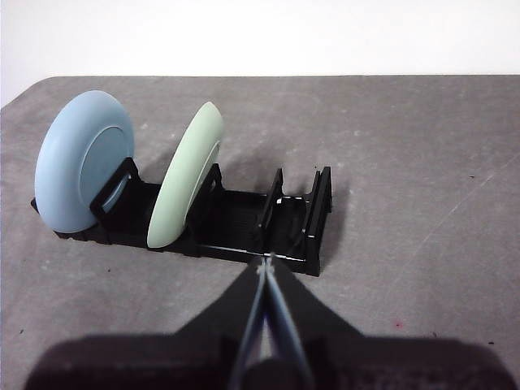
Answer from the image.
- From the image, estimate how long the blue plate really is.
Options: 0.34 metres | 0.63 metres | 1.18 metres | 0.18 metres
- 0.18 metres
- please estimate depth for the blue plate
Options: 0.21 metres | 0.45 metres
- 0.45 metres
